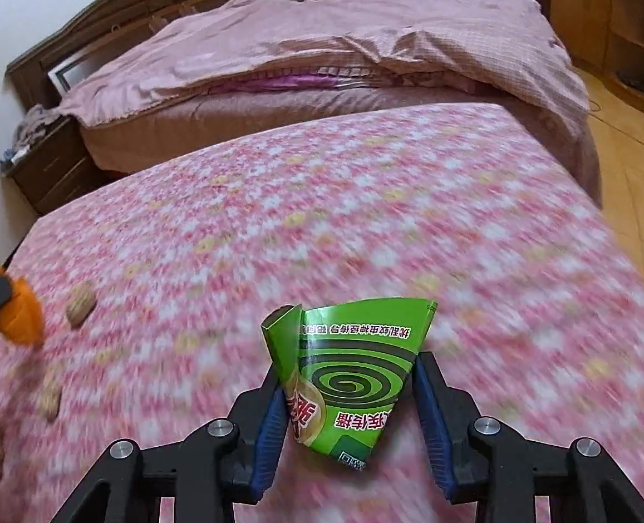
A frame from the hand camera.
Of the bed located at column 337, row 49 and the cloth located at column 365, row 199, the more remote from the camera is the bed.
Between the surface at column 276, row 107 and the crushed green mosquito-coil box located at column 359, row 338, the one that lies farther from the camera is the surface at column 276, row 107.
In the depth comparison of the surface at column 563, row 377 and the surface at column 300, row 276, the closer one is the surface at column 563, row 377.
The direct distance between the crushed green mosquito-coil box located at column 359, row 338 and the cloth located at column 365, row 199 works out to 111 mm.
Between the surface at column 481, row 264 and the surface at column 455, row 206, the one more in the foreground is the surface at column 481, row 264.
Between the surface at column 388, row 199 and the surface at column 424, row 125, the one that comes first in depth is the surface at column 388, row 199.
